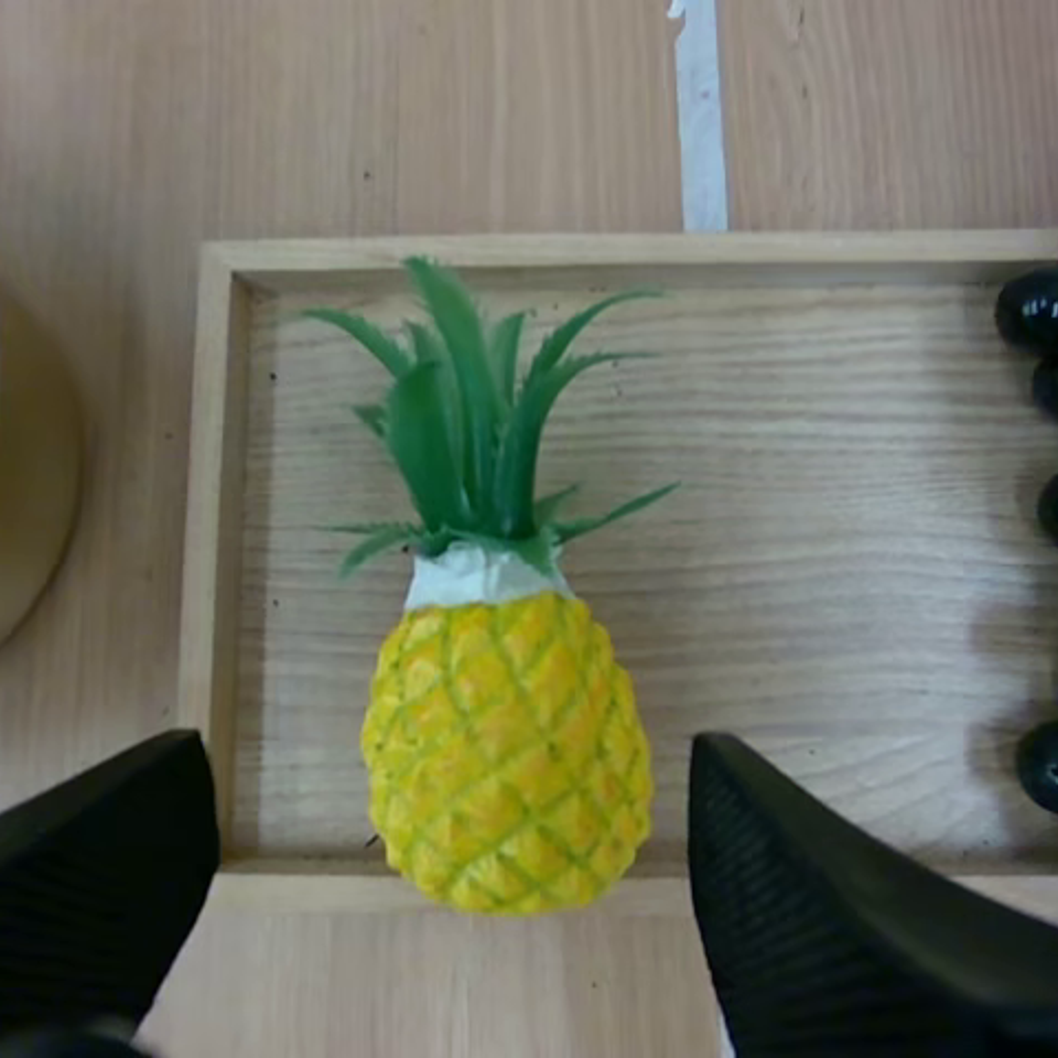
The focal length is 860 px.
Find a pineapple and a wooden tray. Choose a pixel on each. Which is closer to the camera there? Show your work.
Pineapple: pixel (503, 743), depth: about 15.3 cm
Wooden tray: pixel (845, 596), depth: about 21.3 cm
Depths: 15.3 < 21.3
Closer to the camera: pineapple
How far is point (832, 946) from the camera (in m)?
0.072
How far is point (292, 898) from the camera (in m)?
0.193
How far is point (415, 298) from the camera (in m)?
0.225
